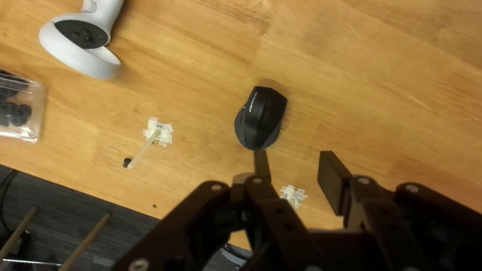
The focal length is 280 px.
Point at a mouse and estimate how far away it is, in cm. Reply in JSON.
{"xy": [258, 119], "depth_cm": 40.0}
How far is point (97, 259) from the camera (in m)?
1.598
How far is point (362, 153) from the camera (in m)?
0.447
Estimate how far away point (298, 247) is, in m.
0.077
